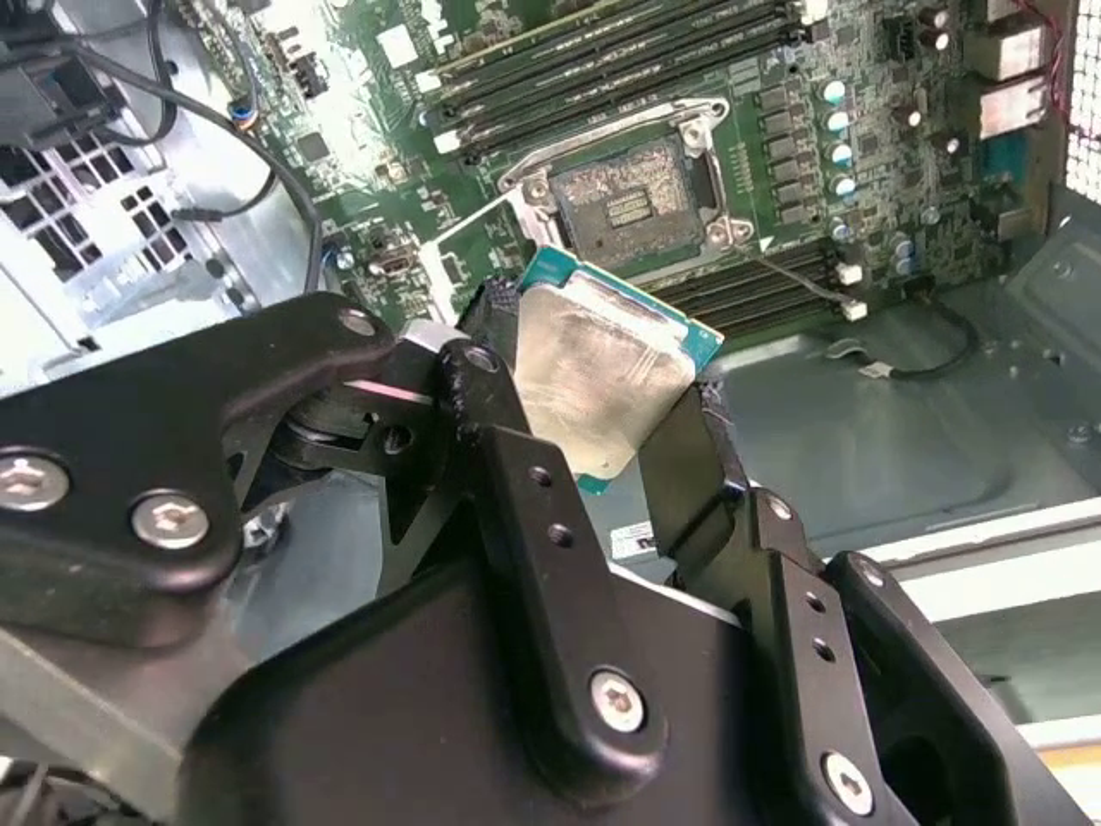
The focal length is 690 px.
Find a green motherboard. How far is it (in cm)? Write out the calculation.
Location: (675, 141)
Edges: (300, 172), (1026, 172)
Size in the image = 1026 - 300 = 726 px
Physical size: about 31.1 cm
Distance = focal length * physical size / size in the image = 690 * 31.1 / 726 = 29.6 cm
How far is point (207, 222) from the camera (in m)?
0.327
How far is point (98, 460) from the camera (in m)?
0.062
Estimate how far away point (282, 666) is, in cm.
5.9
